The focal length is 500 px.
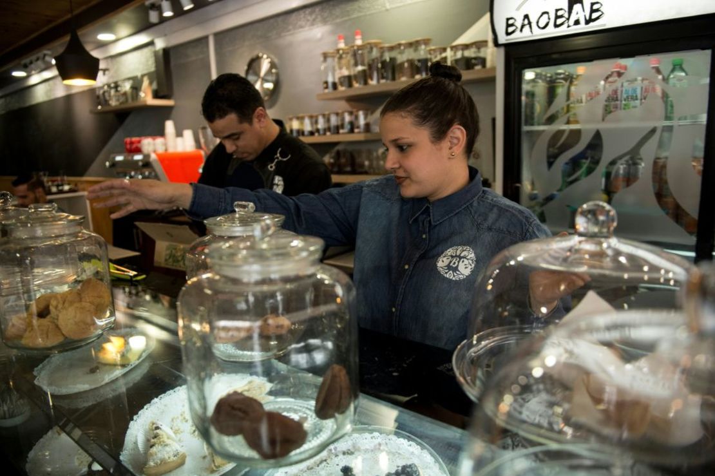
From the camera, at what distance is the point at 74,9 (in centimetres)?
505

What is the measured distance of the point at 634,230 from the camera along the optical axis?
9.04ft

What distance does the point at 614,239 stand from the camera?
26.5 inches

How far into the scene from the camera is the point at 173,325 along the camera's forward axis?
1273 mm

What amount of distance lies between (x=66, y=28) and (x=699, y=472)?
6.65m

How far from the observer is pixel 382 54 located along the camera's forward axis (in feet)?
11.8

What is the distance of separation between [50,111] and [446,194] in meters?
9.36

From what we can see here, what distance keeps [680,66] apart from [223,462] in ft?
8.81

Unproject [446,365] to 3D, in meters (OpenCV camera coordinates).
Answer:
(0.18, 0.26, 1.00)

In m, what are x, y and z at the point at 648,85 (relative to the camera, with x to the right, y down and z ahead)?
(1.48, -0.78, 2.54)

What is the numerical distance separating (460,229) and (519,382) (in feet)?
3.15

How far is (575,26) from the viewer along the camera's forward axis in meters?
2.49

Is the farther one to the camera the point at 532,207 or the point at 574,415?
the point at 532,207

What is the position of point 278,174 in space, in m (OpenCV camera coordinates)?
(-0.40, -0.32, 2.52)

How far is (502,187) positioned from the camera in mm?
3004

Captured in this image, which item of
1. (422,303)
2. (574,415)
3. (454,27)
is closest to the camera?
(574,415)

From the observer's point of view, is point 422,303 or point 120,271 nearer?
point 422,303

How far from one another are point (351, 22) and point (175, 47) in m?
2.72

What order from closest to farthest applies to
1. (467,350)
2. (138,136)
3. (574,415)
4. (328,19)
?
(574,415) < (467,350) < (328,19) < (138,136)

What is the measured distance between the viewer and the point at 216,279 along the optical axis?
0.63 m

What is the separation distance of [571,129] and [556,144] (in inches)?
4.3

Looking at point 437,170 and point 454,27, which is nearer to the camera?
point 437,170

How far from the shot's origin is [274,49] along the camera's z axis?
15.9 ft
